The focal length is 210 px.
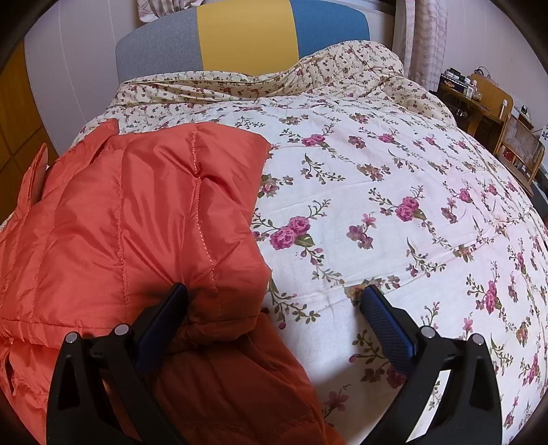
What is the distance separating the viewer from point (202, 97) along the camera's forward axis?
0.65 metres

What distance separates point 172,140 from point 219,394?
173 millimetres

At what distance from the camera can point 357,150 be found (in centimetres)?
20.0

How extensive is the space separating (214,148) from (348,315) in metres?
0.14

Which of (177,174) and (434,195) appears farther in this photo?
(434,195)

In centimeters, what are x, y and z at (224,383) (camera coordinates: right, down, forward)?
(-2.4, 7.6, 8.2)

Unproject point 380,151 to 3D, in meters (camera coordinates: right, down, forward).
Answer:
(0.117, -0.087, 0.200)

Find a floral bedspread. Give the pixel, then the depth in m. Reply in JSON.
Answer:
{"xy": [394, 192], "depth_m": 0.163}

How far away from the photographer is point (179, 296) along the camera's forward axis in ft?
0.30

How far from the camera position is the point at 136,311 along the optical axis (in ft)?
0.28

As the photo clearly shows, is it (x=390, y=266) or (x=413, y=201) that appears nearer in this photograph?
(x=390, y=266)

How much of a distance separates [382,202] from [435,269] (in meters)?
0.07

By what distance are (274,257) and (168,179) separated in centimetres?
8.7

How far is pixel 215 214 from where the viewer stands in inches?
4.27

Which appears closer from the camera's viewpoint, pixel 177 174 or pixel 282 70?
pixel 177 174

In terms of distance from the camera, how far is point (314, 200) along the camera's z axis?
160mm

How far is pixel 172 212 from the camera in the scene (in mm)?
113

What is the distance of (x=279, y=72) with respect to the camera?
604 millimetres

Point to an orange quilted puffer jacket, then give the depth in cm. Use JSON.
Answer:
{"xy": [137, 219], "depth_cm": 10.7}
